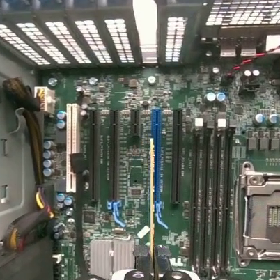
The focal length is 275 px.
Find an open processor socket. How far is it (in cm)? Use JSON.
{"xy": [277, 212], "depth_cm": 26.2}
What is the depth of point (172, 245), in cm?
27.5
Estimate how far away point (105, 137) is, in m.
0.276
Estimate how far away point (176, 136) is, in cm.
26.0
